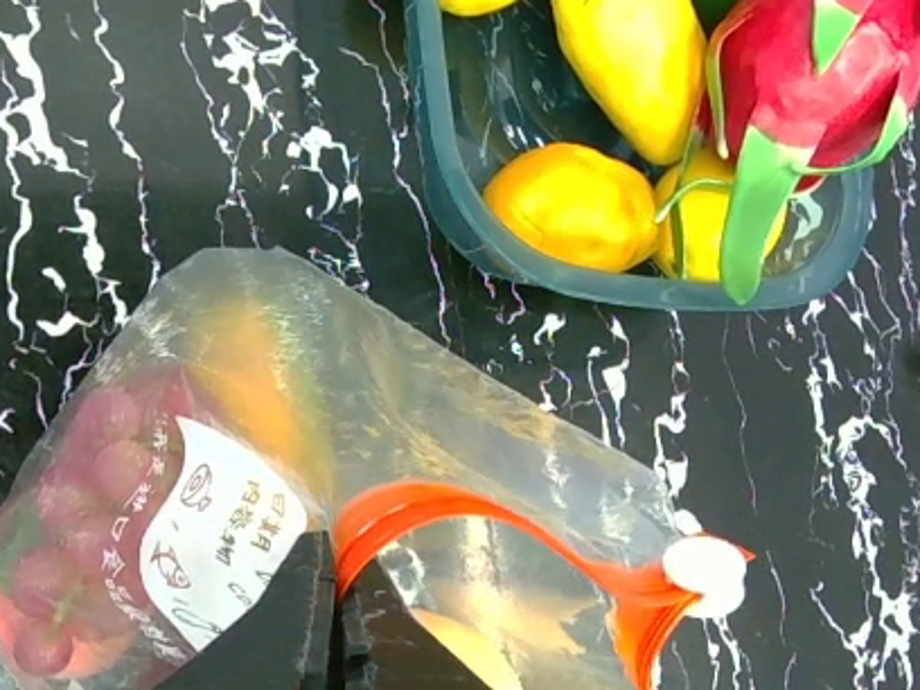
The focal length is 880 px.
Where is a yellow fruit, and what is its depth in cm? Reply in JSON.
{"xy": [632, 41], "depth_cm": 41.7}
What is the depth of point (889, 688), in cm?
52.0
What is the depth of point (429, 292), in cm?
43.8
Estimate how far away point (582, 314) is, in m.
0.47
